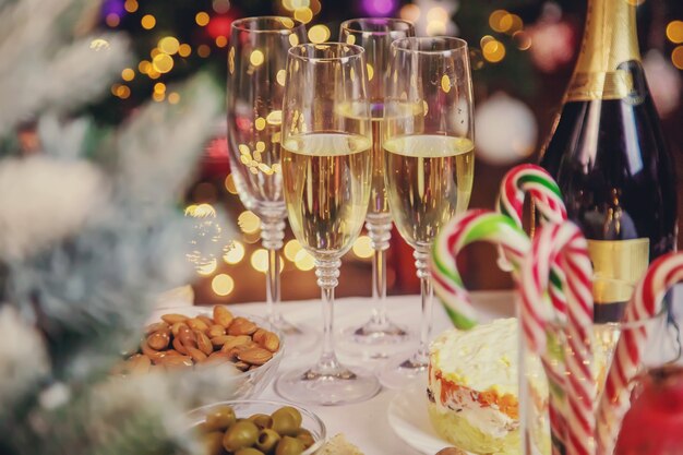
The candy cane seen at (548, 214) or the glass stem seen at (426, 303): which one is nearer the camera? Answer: the candy cane
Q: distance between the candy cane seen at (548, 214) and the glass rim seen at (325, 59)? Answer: about 0.203 meters
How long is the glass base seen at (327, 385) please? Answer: about 0.066 meters
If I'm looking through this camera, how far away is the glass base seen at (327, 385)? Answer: about 1.001 meters
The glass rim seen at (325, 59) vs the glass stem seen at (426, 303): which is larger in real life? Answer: the glass stem
